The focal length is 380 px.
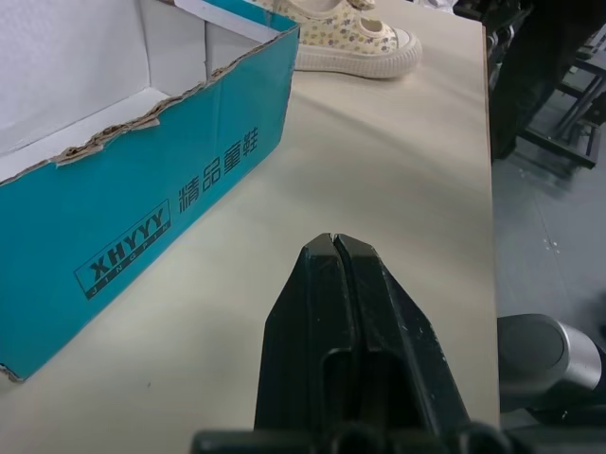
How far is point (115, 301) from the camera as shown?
0.588 feet

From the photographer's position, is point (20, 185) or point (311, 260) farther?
point (20, 185)

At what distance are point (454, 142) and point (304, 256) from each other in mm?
306

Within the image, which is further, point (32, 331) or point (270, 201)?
point (270, 201)

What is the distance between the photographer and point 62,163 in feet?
0.382

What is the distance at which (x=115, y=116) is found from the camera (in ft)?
0.896

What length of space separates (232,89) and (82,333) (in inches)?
5.26

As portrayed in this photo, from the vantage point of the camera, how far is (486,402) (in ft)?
0.587

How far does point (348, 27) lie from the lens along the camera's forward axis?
0.374 meters

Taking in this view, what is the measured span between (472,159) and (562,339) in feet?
0.555

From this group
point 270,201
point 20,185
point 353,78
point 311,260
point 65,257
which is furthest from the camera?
point 353,78

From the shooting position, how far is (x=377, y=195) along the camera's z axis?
0.267m

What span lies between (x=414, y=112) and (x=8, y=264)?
1.120ft

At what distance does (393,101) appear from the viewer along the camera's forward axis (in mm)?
370

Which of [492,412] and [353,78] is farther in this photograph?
[353,78]

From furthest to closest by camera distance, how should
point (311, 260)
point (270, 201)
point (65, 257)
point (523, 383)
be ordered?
point (523, 383) → point (270, 201) → point (65, 257) → point (311, 260)

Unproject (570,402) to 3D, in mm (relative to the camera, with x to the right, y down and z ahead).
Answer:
(216, 141, 298)

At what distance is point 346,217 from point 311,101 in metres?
0.144

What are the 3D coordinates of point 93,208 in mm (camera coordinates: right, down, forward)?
(-78, -7, 138)

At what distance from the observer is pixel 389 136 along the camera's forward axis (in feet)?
1.061

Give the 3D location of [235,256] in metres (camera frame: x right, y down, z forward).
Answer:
(-0.038, 0.016, 0.210)

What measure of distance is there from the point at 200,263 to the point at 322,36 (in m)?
0.291

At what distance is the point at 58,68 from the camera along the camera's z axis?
0.761ft
